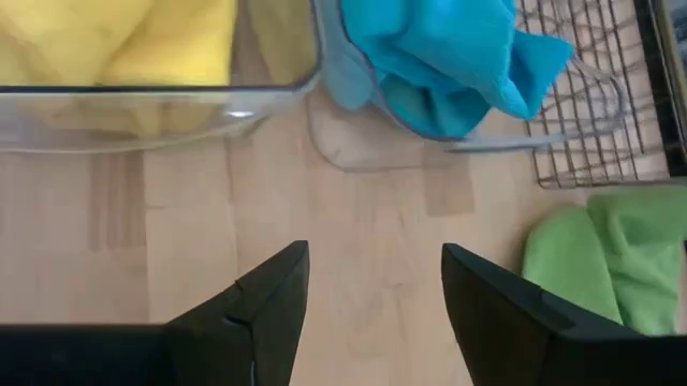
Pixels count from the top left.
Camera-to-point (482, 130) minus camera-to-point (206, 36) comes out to 12.9 cm.
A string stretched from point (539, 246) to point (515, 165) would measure 7.1 cm.
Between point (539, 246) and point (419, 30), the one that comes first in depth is point (419, 30).
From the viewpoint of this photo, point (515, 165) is 30.2 cm away.
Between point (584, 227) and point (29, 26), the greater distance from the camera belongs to point (584, 227).
